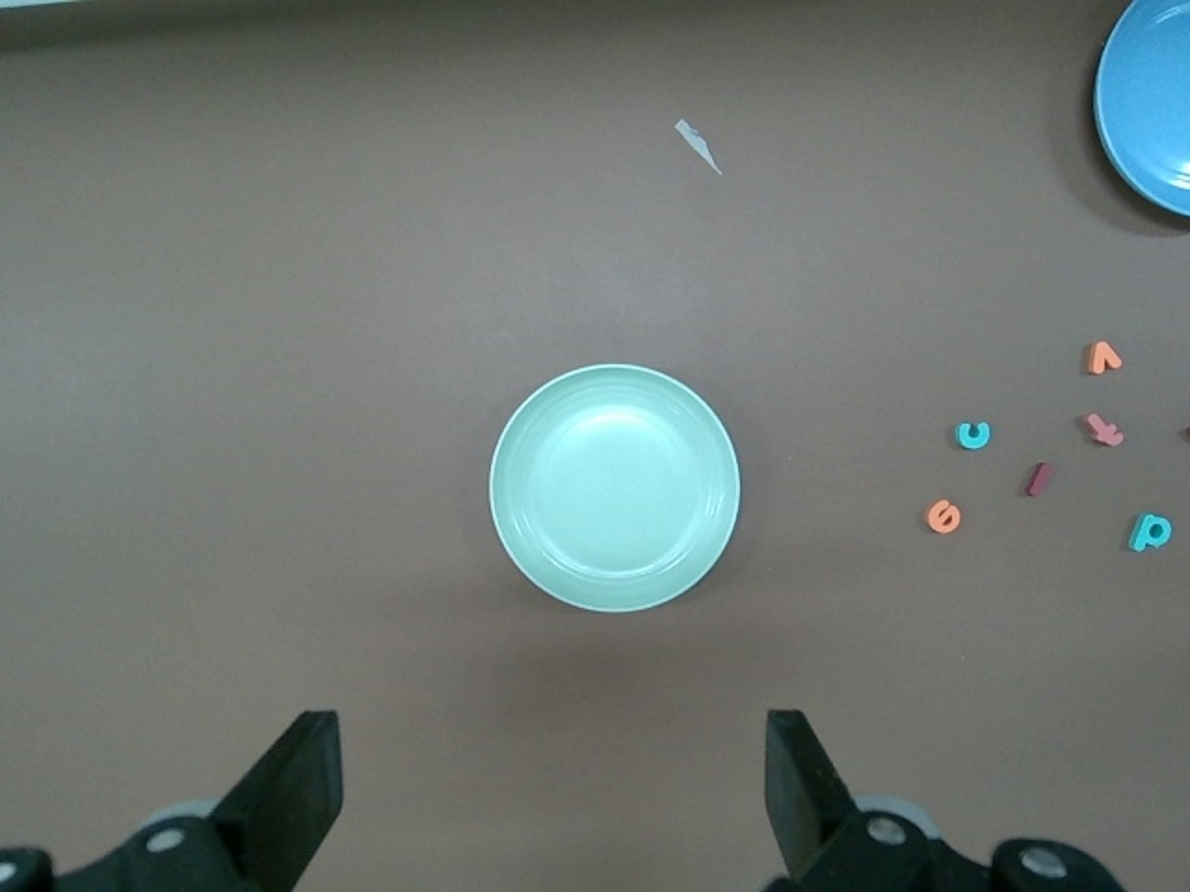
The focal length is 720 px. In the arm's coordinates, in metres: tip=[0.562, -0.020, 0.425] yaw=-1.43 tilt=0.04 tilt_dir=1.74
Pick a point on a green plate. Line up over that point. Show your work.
Green plate: at (614, 489)
Going straight down, the gripper lands at: (609, 484)
Gap right in the picture ≈ 0.003 m
Gap up in the picture ≈ -0.005 m
Picture right, in the arm's axes = (cos(yaw), sin(yaw)) = (cos(-1.43), sin(-1.43)) = (0.140, -0.990)
Picture up, in the arm's axes = (-sin(yaw), cos(yaw)) = (0.990, 0.140)
Move = gap right × picture right + gap up × picture up = 0.003 × (0.140, -0.990) + (-0.005) × (0.990, 0.140) = (-0.005, -0.004) m
New position = tip + move = (0.562, -0.020) + (-0.005, -0.004) = (0.557, -0.024) m
Distance to move = √((-0.005)² + (-0.004)²) = 0.006 m
Lined up before moving (within 0.02 m)? 0.006 < 0.02, so yes
